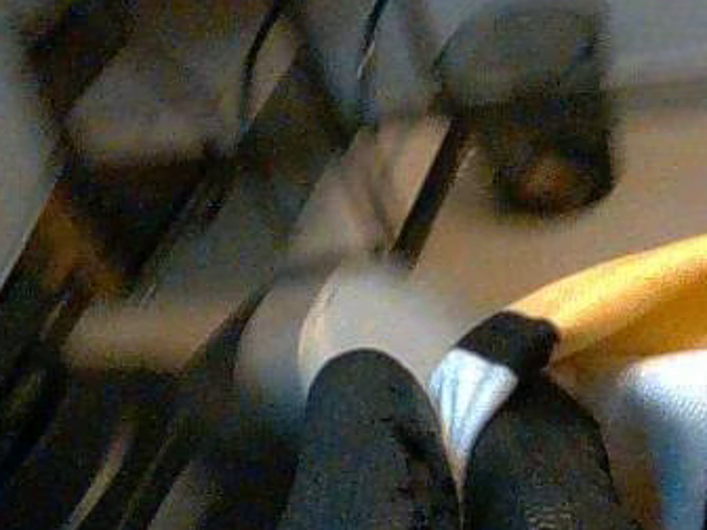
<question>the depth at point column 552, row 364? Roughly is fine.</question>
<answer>0.08 metres</answer>
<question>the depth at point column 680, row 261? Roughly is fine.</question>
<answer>0.08 metres</answer>
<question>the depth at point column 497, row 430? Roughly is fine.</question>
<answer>0.08 metres</answer>
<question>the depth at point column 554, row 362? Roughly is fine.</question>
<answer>0.08 metres</answer>
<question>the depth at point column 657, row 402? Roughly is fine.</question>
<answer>0.08 metres</answer>
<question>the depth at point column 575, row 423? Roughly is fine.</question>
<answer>0.08 metres</answer>
